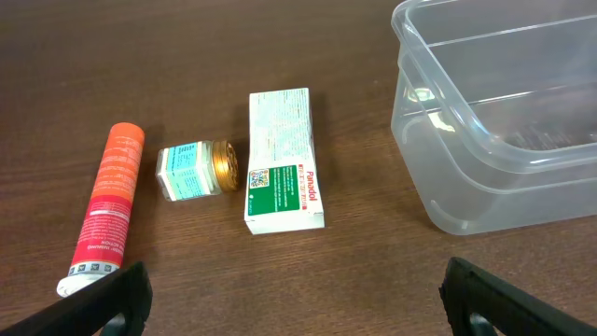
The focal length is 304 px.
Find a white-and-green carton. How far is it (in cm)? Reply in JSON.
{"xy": [283, 160], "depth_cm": 21.5}
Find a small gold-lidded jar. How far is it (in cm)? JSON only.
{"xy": [194, 170], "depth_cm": 21.2}
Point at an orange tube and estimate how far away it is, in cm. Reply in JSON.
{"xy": [104, 207], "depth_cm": 21.0}
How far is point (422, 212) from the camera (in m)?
0.21
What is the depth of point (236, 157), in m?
0.26
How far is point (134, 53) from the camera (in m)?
0.37
